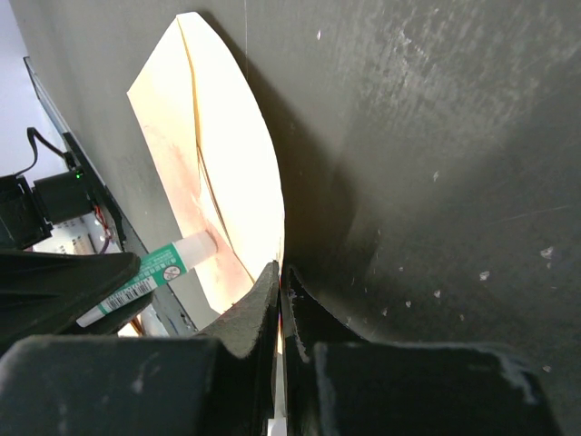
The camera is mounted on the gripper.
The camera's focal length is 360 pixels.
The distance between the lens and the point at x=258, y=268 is 17.2 cm.
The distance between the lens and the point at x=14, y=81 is 61.9 cm.
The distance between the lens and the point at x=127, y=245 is 45.6 cm.
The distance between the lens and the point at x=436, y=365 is 3.3 cm.
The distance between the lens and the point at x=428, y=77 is 7.3 cm.
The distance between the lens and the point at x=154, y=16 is 16.2 cm.
